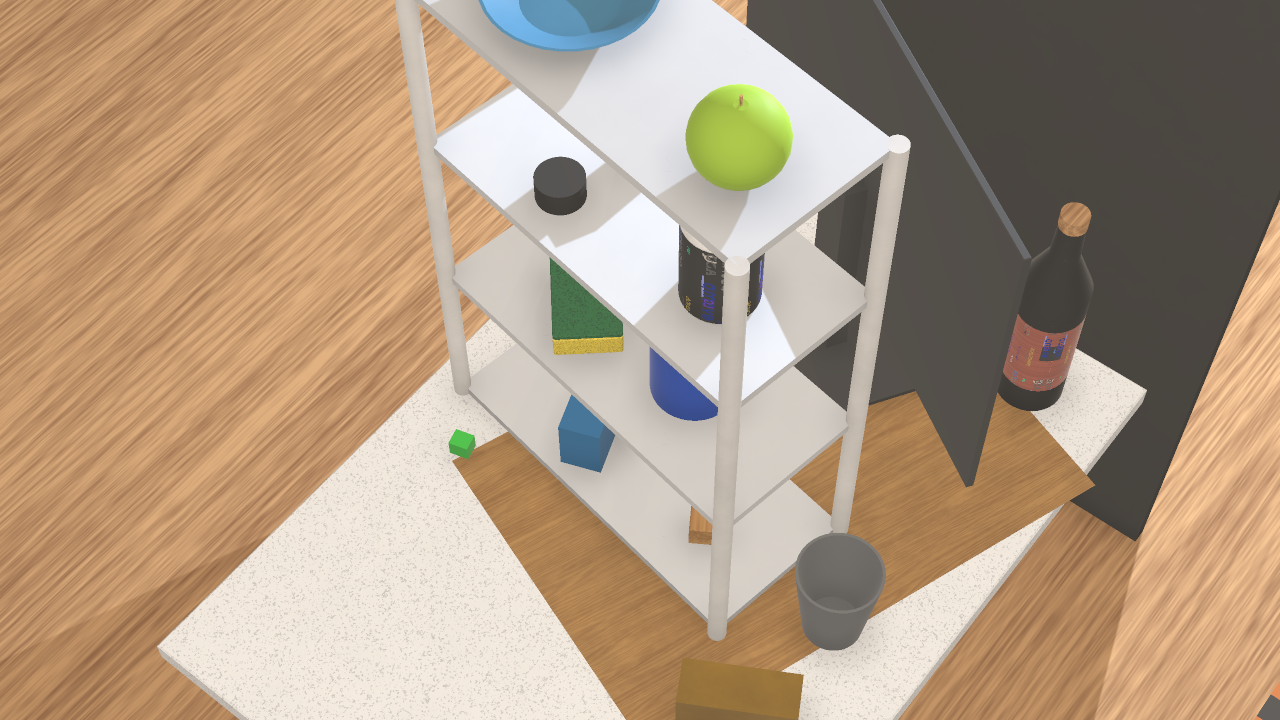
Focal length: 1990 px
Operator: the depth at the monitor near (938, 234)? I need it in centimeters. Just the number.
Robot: 185
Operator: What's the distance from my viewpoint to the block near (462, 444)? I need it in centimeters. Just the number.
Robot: 215
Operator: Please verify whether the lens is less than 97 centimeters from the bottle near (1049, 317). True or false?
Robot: False.
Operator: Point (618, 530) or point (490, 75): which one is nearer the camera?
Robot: point (618, 530)
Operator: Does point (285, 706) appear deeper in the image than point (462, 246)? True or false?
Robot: False.
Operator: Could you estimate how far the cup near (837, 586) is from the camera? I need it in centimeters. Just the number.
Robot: 204
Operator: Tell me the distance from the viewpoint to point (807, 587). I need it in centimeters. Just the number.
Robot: 202
